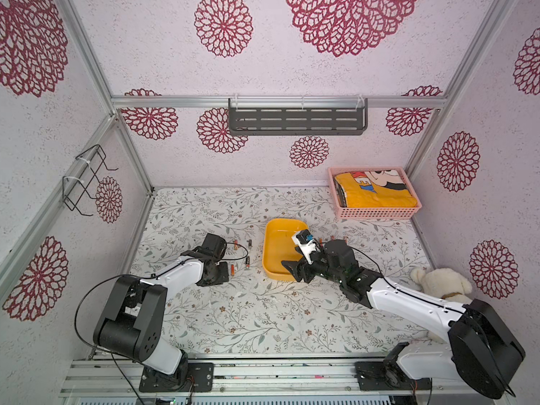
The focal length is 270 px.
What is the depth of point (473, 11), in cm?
77.0
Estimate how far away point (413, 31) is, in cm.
80.7
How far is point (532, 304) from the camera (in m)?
0.68
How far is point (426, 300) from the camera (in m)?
0.51
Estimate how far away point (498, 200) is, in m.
0.78
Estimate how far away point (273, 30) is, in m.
0.80
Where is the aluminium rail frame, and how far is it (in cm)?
(193, 380), 74.8 cm
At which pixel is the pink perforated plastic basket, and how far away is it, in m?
(359, 193), 1.090 m
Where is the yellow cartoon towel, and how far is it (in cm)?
(376, 188), 113.8 cm
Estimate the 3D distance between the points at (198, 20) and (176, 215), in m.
0.70
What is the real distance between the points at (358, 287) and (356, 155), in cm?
72.8
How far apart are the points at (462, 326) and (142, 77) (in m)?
1.08
